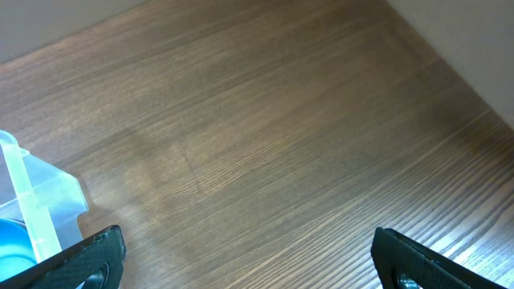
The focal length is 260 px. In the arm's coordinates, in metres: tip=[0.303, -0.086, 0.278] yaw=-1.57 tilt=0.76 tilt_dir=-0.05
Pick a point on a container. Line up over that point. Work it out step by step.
Container: pixel (36, 191)
Where the gripper would land: (245, 235)
Offset right in the image ≈ -0.224 m
Offset up in the image ≈ 0.043 m
Image right, in the arm's axes = (cos(yaw), sin(yaw)) = (cos(-1.57), sin(-1.57)) = (0.001, -1.000)
Image up, in the arm's axes = (-sin(yaw), cos(yaw)) = (1.000, 0.001)
Move = offset right * image right + offset up * image up = -0.224 * (0.001, -1.000) + 0.043 * (1.000, 0.001) = (0.043, 0.224) m
Goal = tip + move = (0.303, -0.086) + (0.043, 0.224) = (0.346, 0.138) m
Distance to move = sqrt(0.043^2 + 0.224^2) = 0.228 m
Lined up before moving (within 0.02 m)? 0.228 >= 0.02, so no
